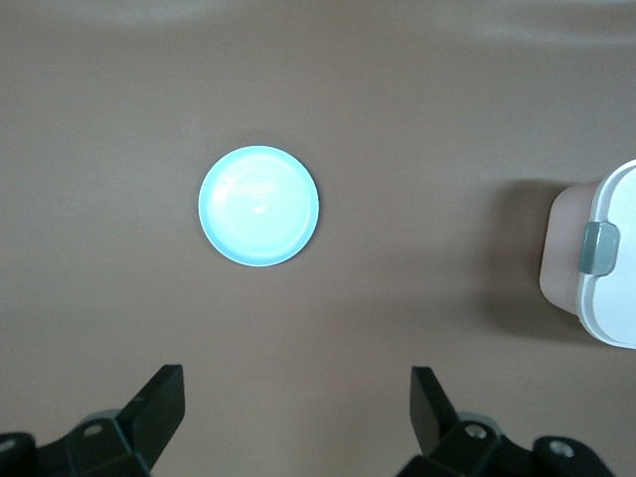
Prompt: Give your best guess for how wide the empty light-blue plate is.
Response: 0.19 metres

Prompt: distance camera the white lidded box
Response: 0.47 metres

